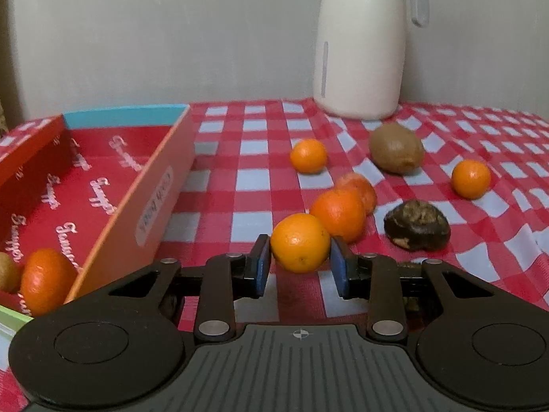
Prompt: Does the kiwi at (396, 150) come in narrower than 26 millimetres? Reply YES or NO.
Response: NO.

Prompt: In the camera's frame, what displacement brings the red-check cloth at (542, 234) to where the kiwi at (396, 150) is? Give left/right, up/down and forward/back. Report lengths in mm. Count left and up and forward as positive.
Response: [124, 74, 67]

